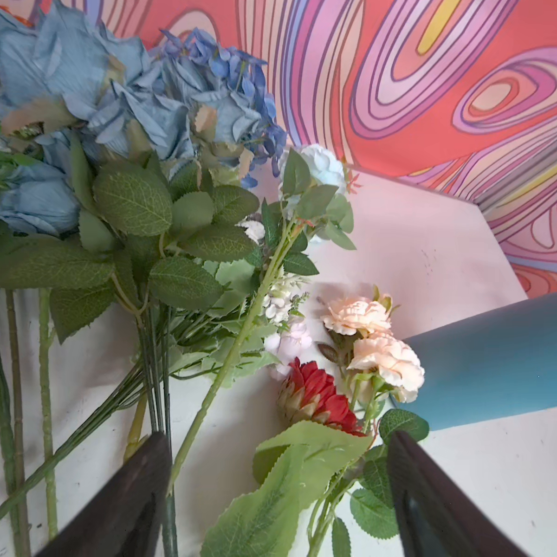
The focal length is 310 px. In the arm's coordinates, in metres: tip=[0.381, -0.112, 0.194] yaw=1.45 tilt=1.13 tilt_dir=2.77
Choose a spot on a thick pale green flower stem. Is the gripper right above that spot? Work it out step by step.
Thick pale green flower stem: at (51, 519)
Spot straight below the gripper: (160, 482)
Gap right in the image: about -0.061 m
Gap up in the image: about -0.019 m
Image right, in the arm's axes = (cos(yaw), sin(yaw)) = (cos(1.45), sin(1.45)) = (0.121, 0.993)
Image up, in the arm's axes = (-sin(yaw), cos(yaw)) = (-0.993, 0.121)
Move = gap right * image right + gap up * image up = -0.061 * (0.121, 0.993) + (-0.019) * (-0.993, 0.121) = (0.011, -0.063) m
Goal = tip + move = (0.381, -0.112) + (0.011, -0.063) = (0.392, -0.175) m
Length of the move = sqrt(0.011^2 + (-0.063)^2) = 0.064 m
Lined up (within 0.02 m)? 0.064 >= 0.02, so no
